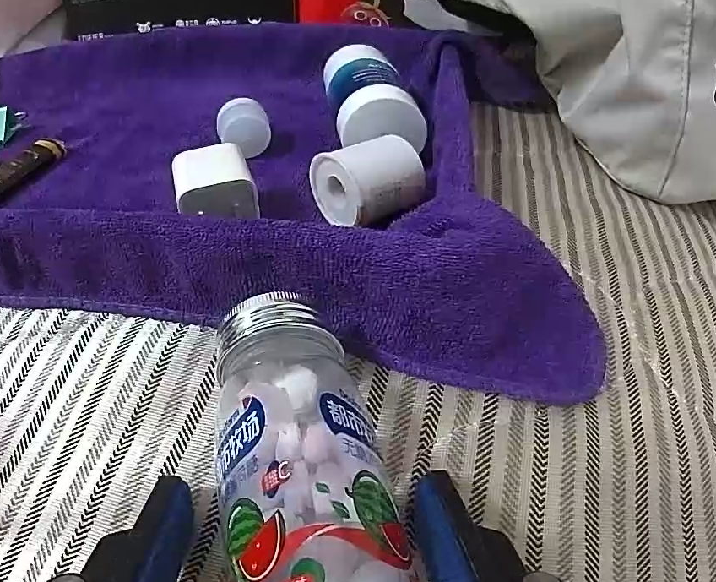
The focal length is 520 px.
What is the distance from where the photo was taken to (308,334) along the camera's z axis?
123 millimetres

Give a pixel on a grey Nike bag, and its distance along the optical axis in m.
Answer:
[671, 25], 0.171 m

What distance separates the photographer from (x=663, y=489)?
0.400 feet

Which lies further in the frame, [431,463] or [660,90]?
[660,90]

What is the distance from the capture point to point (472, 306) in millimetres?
132

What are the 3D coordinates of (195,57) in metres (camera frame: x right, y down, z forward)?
(-0.097, -0.150, 0.292)

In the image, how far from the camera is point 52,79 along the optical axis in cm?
29.6

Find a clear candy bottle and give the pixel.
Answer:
(292, 405)

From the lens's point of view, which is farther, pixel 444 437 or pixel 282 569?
pixel 444 437

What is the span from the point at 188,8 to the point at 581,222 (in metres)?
0.329

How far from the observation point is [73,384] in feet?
0.459

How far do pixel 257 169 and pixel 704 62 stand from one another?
0.206m

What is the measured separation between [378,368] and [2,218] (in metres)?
0.132

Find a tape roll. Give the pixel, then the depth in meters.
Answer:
(367,176), 0.172 meters

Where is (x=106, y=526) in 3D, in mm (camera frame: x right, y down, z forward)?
(-62, 58, 109)

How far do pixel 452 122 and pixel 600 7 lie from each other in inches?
4.13

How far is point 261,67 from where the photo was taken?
29.0cm

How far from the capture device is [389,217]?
18.1 cm

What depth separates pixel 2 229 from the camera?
0.141m

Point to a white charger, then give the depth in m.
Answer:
(212, 181), 0.165 m

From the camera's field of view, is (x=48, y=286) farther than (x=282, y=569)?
Yes
